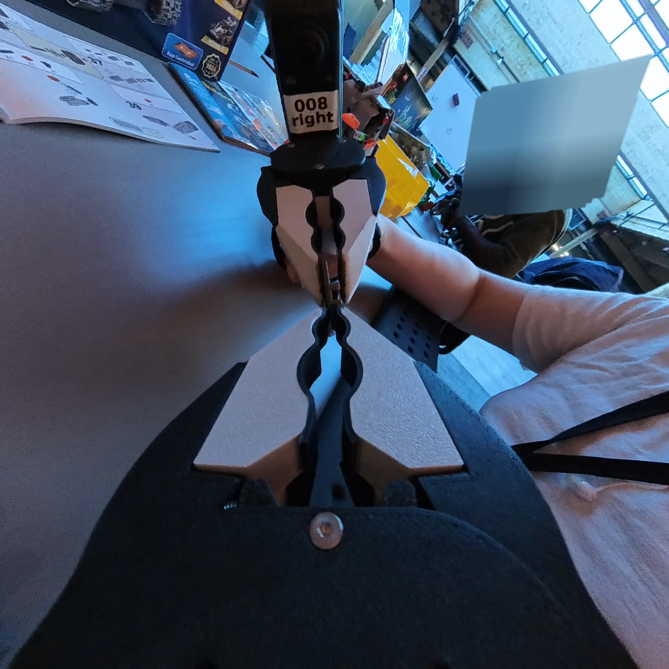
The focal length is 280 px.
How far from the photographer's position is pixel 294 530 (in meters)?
0.050

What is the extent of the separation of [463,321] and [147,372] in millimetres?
415

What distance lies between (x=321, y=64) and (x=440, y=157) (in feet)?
13.323

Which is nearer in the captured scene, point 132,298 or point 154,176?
point 132,298

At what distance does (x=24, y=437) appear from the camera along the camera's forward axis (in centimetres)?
10.7

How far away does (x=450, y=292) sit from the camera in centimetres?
39.7

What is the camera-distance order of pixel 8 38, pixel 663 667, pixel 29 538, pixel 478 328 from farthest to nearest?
pixel 478 328 → pixel 8 38 → pixel 663 667 → pixel 29 538

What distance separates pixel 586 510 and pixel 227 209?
38.6 cm

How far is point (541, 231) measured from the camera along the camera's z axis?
3.492 ft

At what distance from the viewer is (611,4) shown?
415.8 centimetres

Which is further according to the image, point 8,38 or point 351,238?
point 8,38

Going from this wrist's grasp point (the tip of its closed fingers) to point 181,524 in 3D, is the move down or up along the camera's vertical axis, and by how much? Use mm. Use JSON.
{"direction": "down", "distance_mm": 51}

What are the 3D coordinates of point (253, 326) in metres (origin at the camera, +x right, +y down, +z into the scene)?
(-0.061, -0.006, 0.214)

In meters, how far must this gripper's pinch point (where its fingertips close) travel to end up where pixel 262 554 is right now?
0.118

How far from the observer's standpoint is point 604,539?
187 mm

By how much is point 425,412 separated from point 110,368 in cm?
14.8

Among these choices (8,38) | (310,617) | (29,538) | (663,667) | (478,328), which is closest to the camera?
(310,617)

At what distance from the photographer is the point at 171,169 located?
250 mm

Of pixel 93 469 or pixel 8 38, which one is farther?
pixel 8 38

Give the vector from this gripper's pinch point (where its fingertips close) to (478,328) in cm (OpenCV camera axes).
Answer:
(21.7, 0.5, 27.0)

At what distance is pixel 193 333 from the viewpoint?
0.178m

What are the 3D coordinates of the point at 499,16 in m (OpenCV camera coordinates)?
(2.875, -5.541, 4.892)

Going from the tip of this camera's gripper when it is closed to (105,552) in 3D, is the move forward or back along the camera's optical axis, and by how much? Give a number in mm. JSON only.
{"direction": "back", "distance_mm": 102}

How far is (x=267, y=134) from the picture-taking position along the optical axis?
1.457 ft

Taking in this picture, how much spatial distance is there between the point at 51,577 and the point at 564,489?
0.310m

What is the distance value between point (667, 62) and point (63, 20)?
7581 millimetres

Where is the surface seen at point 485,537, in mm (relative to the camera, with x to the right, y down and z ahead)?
(26, 36, 49)
